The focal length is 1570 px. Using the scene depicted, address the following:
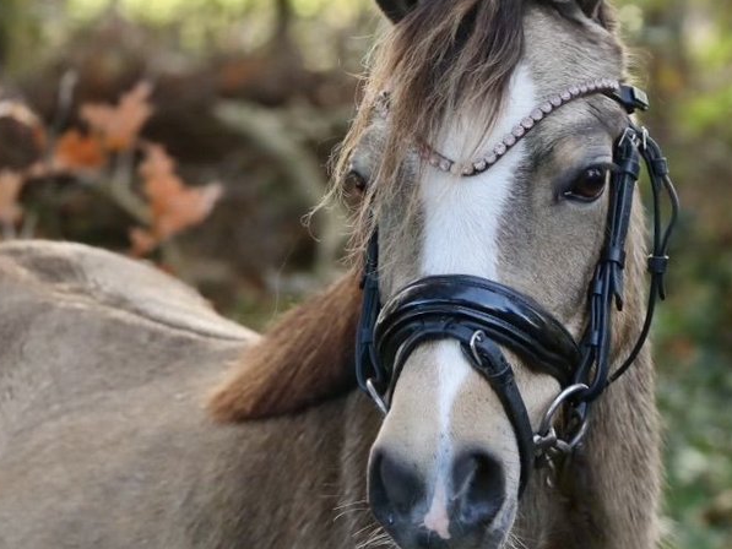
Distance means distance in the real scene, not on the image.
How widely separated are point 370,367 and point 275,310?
109 cm

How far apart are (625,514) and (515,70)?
86cm

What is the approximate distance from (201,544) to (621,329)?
0.93 meters

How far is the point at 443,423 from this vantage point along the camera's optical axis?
230 cm

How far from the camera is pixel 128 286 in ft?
13.6

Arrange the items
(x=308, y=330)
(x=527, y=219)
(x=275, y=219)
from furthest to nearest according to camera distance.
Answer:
(x=275, y=219)
(x=308, y=330)
(x=527, y=219)

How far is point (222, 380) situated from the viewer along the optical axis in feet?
10.8

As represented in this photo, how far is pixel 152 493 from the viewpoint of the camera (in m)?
3.23

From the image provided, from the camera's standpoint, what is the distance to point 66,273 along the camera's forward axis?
164 inches

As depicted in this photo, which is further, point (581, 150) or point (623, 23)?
point (623, 23)

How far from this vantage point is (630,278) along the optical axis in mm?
2858

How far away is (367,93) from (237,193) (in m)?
7.16

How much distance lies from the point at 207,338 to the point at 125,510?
2.12 ft

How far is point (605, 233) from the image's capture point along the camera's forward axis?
8.70 ft

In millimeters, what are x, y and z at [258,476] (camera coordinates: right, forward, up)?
(-210, 3043, -392)

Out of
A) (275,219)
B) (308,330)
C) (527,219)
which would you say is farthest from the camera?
(275,219)

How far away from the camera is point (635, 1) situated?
11.5m

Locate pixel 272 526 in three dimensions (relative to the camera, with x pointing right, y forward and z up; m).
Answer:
(-0.18, 2.95, -0.48)

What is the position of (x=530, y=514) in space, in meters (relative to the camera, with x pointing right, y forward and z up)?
(0.29, 2.76, -0.42)

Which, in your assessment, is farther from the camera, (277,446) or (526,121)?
(277,446)

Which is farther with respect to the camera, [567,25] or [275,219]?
[275,219]

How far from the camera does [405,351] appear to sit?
2.43 meters

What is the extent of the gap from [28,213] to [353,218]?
10.5 feet
